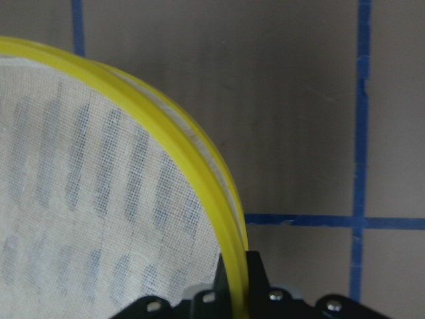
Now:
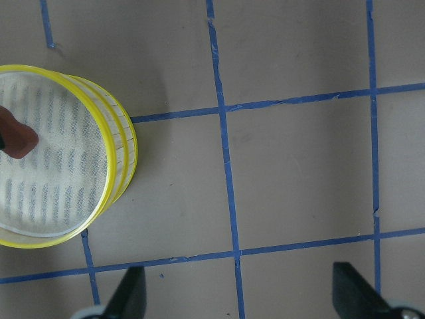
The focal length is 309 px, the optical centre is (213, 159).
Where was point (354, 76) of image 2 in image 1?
[322, 191]
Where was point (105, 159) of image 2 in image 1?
out of view
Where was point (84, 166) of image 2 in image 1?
out of view
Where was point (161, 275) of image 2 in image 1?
out of view
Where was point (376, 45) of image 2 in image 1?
[371, 142]
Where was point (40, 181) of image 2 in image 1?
out of view
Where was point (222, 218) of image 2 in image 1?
out of view
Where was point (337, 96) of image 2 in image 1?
[288, 222]
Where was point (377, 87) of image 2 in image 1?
[365, 216]
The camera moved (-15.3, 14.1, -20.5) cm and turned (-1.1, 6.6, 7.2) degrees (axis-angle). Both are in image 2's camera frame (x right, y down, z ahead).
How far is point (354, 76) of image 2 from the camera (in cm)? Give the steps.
In image 1: (322, 191)
Lens distortion: small
Without the rotation = (322, 191) rotated by (1.1, -6.6, -7.2) degrees = (286, 173)
Shift in y = 173 - 76 = 97 px
Pixels from centre = 173 - 159 = 14 px
Depth = (focal length * move down - pixels from centre * move ahead) / shift = (309 * 14.1 - 14 * (-20.5)) / 97 = (4356.9 - (-287)) / 97 = 4643.9 / 97 = 47.9 cm
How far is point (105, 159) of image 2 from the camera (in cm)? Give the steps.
In image 1: out of view, so can't triangulate
Depth by eye: about 40.2 cm
